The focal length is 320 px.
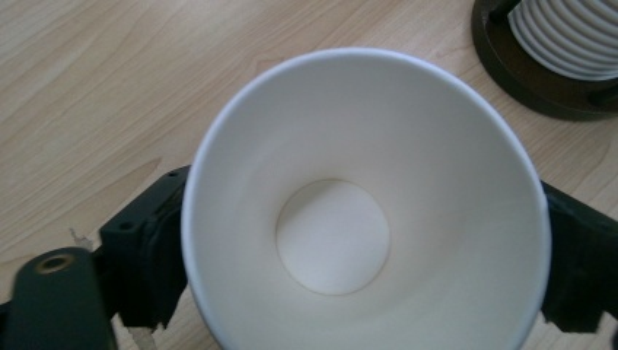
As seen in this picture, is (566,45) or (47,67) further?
(47,67)

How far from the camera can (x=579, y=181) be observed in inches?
6.33

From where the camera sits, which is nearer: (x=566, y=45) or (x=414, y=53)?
(x=566, y=45)

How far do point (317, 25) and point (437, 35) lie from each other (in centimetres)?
7.0

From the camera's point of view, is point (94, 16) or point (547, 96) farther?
point (94, 16)

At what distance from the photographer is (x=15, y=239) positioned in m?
0.150

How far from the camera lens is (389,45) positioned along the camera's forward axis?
0.178 metres

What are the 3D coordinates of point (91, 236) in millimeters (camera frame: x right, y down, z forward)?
(-105, 30, 151)

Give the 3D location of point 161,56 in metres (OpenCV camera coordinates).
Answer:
(-0.082, -0.066, 0.174)

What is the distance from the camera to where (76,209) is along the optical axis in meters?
0.154

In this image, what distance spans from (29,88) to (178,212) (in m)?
0.165

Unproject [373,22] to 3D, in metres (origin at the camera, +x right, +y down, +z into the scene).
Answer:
(0.037, -0.088, 0.182)

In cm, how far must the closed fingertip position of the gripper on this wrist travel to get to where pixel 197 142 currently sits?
8.7

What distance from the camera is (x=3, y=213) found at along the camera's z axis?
0.153m

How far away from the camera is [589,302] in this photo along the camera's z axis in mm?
63

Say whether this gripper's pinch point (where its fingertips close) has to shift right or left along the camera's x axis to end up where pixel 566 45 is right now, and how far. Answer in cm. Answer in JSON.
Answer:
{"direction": "right", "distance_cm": 11.0}

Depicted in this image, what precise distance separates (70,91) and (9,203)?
64 mm

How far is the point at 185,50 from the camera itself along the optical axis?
6.91 inches

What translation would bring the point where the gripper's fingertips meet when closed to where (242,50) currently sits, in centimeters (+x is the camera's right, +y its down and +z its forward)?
(-4.7, -7.7, 6.2)

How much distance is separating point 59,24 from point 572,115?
28.5cm

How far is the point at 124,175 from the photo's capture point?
158mm

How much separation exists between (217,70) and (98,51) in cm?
6.8

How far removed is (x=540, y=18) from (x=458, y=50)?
0.127ft

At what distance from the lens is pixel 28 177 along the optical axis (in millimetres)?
157
